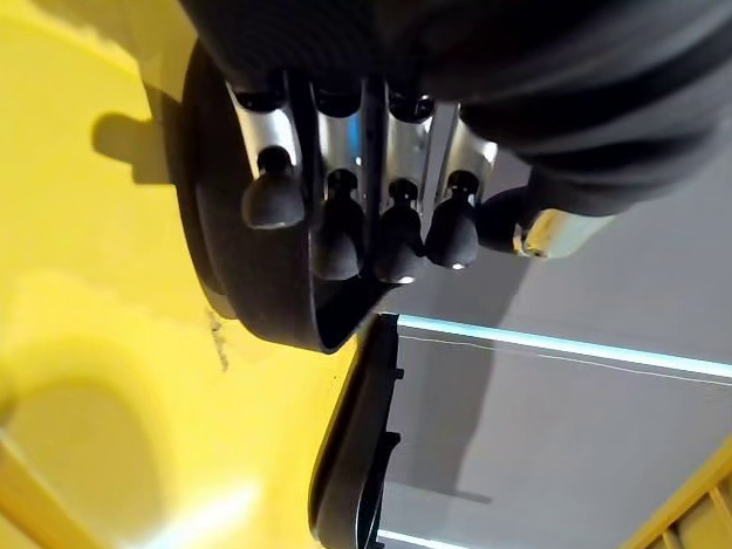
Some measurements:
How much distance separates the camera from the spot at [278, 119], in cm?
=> 9.8
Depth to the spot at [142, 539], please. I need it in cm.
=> 15.6
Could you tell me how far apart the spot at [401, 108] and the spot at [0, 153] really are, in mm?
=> 101
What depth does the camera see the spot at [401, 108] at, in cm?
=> 9.9
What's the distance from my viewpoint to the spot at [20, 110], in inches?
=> 3.8
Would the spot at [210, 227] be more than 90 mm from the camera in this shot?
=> Yes
